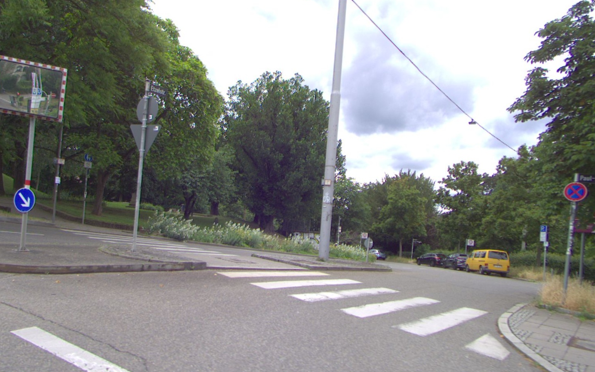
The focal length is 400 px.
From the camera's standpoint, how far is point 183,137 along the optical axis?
78.6ft

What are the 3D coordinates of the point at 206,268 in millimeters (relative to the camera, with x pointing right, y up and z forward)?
(-1996, -1736, 8644)

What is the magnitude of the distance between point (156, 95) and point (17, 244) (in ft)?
13.6

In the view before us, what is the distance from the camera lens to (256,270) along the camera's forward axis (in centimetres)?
994

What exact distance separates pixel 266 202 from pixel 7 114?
98.9 ft

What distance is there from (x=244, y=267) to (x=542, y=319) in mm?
6331

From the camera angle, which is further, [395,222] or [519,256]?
[395,222]

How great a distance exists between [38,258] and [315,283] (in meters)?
5.64

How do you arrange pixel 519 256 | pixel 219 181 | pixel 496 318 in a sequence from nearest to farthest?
pixel 496 318
pixel 219 181
pixel 519 256

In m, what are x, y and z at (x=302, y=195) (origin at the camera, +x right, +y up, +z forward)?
(0.35, -0.74, 33.84)

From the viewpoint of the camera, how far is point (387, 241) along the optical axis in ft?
209

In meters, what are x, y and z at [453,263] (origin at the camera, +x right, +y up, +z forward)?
(14.27, -6.90, 38.00)

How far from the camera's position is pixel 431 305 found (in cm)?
878

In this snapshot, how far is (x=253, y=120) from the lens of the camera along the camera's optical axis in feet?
110

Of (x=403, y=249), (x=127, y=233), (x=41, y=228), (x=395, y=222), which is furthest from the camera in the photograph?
(x=403, y=249)

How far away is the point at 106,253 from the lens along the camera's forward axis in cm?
797

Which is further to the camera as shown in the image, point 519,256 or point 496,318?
point 519,256

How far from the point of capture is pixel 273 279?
29.1ft

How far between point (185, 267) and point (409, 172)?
63.3 metres

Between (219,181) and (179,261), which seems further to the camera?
(219,181)

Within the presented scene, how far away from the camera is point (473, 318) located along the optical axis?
26.2 feet

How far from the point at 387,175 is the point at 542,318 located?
59.5 meters

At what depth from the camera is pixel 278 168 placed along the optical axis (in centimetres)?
3423
